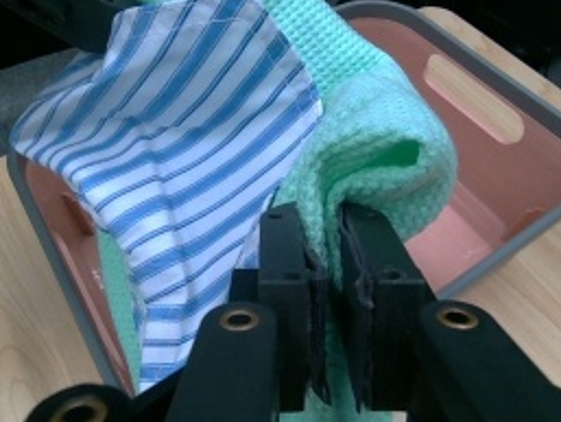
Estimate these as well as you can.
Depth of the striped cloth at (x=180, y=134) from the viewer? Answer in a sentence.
The striped cloth at (x=180, y=134) lies at roughly 14.1 centimetres from the camera.

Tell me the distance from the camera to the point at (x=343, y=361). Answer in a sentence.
The distance between the lens and the point at (x=343, y=361) is 8.7 centimetres.

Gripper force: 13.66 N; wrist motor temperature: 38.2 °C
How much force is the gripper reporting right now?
The gripper force reads 13.66 N.

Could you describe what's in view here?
A black two-jawed gripper is pinching a mint green textured cloth above a pinkish bin with a grey rim. A white cloth with blue stripes hangs over the bin beside it. The bin sits on a light wooden surface.

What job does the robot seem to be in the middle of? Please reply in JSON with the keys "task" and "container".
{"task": "moving cloths into or out of a bin", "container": "pinkish bin with a grey rim"}

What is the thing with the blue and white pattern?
It's a striped piece of cloth.

